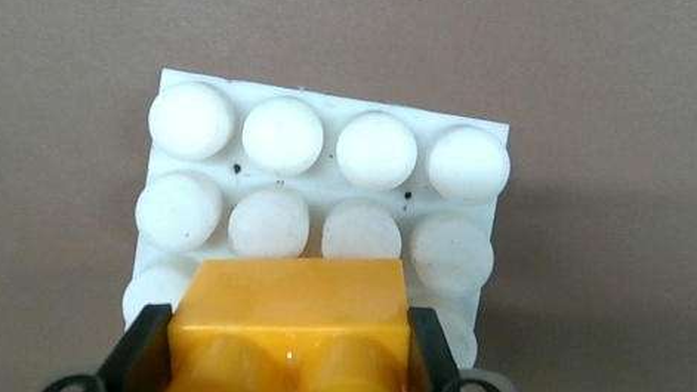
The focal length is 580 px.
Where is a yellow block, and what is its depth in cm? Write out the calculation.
Position in the image: (280, 342)
Endpoints: (172, 361), (406, 361)
Size in pixels = 406 - 172 = 234 px
Real size ≈ 5.7 cm
Depth = focal length · real size / size in pixels = 580 · 5.7 / 234 = 14.1 cm
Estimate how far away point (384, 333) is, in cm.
13.7
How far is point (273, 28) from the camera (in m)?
0.21
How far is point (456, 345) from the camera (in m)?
0.20
